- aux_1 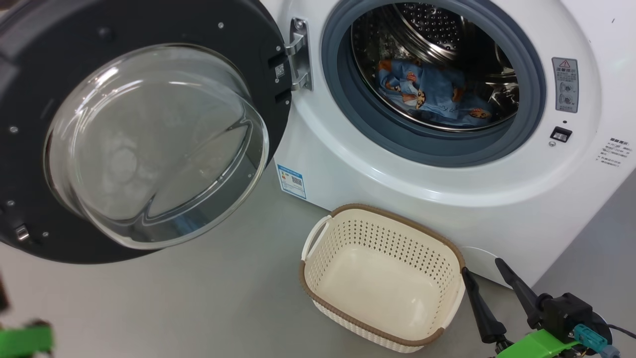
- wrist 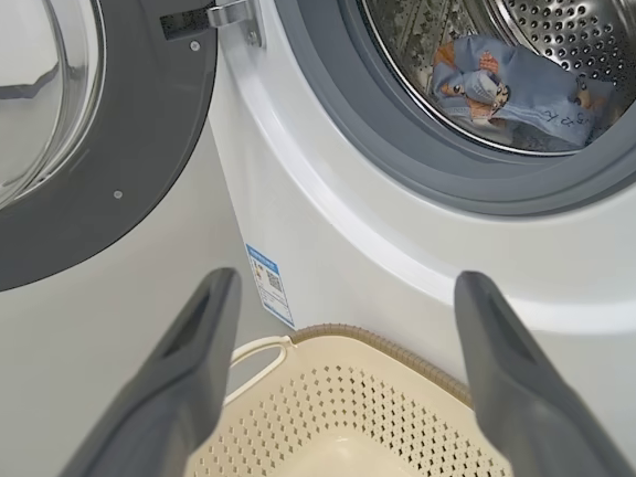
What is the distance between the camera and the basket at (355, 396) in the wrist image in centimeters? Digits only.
54
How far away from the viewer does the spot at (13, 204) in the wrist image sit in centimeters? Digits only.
44
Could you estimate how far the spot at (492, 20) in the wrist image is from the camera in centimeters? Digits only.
55
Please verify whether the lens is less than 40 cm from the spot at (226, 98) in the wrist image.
Nope
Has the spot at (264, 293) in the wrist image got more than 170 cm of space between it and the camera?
Nope
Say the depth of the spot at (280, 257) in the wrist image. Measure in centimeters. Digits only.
59
